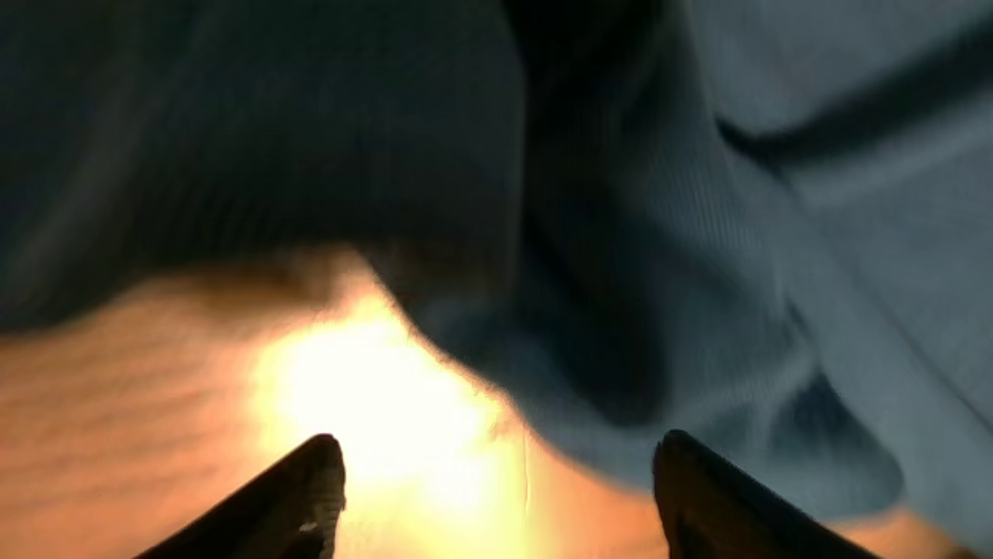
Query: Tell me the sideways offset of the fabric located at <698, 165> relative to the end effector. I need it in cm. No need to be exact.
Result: From here, 5 cm to the right.
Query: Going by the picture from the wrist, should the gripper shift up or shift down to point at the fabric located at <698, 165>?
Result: In the picture, up.
